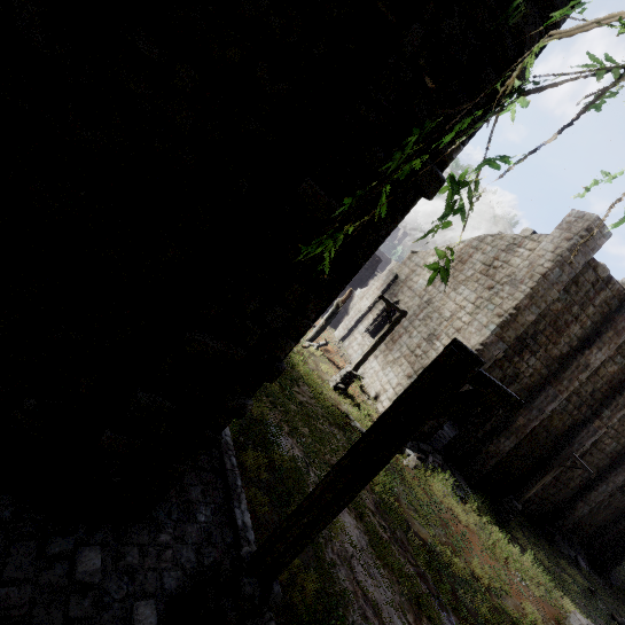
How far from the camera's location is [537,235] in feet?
52.1

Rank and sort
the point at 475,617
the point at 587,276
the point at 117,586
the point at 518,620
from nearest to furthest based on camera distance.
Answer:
the point at 117,586 → the point at 475,617 → the point at 518,620 → the point at 587,276

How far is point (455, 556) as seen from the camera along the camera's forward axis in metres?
11.5

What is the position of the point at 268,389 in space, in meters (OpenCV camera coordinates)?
(-1.45, 2.63, 12.67)

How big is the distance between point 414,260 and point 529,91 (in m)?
23.1

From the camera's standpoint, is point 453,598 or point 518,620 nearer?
point 453,598

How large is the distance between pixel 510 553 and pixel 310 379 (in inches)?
425

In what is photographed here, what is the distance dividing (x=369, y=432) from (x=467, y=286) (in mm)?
16024

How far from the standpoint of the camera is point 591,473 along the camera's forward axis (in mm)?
15105

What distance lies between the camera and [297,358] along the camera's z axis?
16033 millimetres

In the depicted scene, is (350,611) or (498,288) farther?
(498,288)

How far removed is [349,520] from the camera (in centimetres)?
957

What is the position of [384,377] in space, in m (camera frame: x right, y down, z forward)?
(3.91, 3.51, 19.47)

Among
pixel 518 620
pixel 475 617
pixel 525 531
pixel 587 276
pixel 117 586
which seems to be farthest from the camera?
pixel 525 531

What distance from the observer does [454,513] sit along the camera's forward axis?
45.3 ft

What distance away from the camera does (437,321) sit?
727 inches

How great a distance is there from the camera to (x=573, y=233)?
13999mm

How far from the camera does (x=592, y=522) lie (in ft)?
75.0

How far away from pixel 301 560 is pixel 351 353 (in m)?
16.2

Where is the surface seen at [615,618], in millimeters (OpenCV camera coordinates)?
(14081, 14230, 16532)

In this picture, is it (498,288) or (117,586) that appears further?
(498,288)

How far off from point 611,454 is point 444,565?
16.7m

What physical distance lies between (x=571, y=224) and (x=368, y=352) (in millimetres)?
9868
